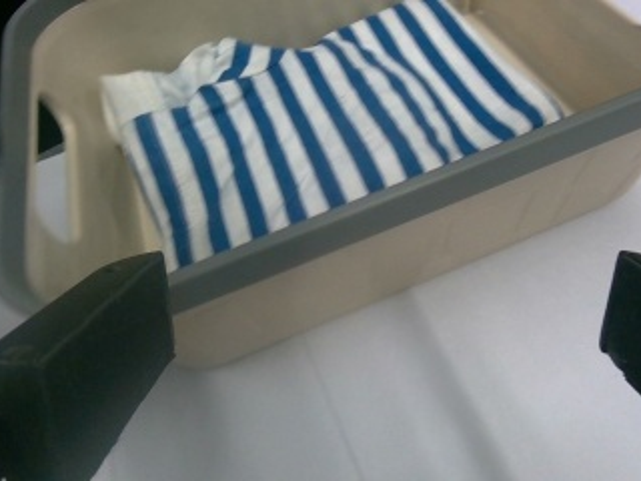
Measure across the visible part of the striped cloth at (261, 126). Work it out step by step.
Actual size ≈ 19.7 cm
Endpoints: (137, 175), (480, 41)
Size in the image = √((480 - 137)² + (175 - 41)²) = 368 px
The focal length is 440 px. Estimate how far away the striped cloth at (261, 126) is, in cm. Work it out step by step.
Depth = focal length · actual size / size in the image = 440 · 19.7 / 368 = 23.6 cm
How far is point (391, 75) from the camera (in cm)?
23.6
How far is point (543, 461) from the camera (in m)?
0.161
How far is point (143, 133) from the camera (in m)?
0.214
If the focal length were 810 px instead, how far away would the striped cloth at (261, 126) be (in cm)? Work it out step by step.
Depth = focal length · actual size / size in the image = 810 · 19.7 / 368 = 43.4 cm
